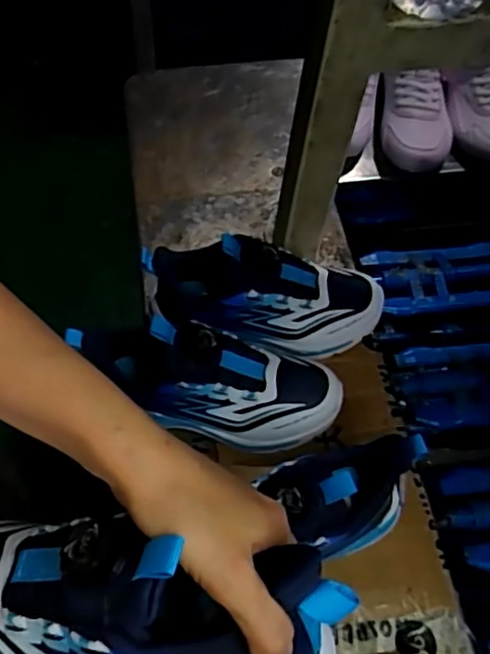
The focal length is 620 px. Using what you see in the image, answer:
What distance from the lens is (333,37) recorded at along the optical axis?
0.425 m

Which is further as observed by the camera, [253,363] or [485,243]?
[485,243]

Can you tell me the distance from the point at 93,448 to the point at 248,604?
0.091 metres

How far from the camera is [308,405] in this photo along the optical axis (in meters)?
0.548

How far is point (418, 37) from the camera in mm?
441

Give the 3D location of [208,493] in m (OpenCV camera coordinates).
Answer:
(-0.016, 0.072, 0.265)

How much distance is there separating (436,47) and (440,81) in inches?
13.94

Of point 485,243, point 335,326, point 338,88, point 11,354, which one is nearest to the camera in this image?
point 11,354

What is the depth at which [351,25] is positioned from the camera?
41.9 cm

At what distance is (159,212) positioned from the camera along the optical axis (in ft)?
2.368

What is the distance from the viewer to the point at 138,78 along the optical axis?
2.804 ft

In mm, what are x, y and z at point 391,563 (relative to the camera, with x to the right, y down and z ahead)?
(124, 201, 532)

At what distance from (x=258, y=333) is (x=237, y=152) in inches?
11.72

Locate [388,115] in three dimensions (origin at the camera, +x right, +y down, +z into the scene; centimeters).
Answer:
(17.5, -25.9, 76.8)

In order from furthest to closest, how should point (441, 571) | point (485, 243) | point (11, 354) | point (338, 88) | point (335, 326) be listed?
1. point (485, 243)
2. point (335, 326)
3. point (441, 571)
4. point (338, 88)
5. point (11, 354)

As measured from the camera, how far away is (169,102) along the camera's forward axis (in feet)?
2.738

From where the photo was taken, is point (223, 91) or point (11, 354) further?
point (223, 91)

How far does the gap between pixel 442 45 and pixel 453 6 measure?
0.085 ft

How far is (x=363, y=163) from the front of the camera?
0.780 m

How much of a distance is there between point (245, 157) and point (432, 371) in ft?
1.129

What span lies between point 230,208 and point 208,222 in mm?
31

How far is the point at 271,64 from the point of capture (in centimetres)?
87.3

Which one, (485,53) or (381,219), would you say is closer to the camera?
(485,53)
